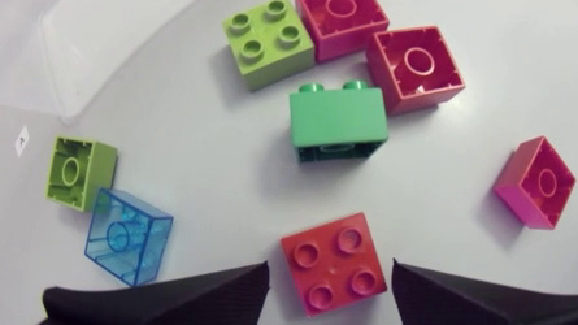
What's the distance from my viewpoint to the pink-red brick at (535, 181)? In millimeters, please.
~112 mm
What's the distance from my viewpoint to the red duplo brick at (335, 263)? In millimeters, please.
~103 mm
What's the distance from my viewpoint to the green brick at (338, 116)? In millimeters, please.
~94 mm
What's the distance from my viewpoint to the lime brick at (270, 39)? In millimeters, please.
~107 mm
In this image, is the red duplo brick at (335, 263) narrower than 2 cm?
no
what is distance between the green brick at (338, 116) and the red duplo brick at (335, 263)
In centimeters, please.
~5.1 cm
